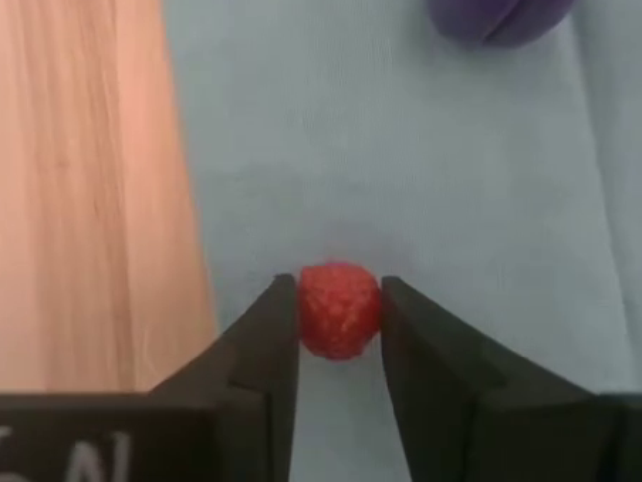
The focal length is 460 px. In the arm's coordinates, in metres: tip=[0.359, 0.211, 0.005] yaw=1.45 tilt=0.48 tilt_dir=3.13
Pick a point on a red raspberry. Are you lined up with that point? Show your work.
Red raspberry: at (337, 309)
Spot straight below the gripper: (346, 302)
Gap right in the picture ≈ -0.002 m
Gap up in the picture ≈ -0.001 m
Picture right, in the arm's axes = (cos(yaw), sin(yaw)) = (cos(1.45), sin(1.45)) = (0.121, 0.993)
Picture up, in the arm's axes = (-sin(yaw), cos(yaw)) = (-0.993, 0.121)
Move = gap right × picture right + gap up × picture up = -0.002 × (0.121, 0.993) + (-0.001) × (-0.993, 0.121) = (0.001, -0.002) m
New position = tip + move = (0.359, 0.211) + (0.001, -0.002) = (0.360, 0.209) m
Distance to move = √(0.001² + (-0.002)²) = 0.002 m
Lined up (within 0.02 m)? 0.002 < 0.02, so yes
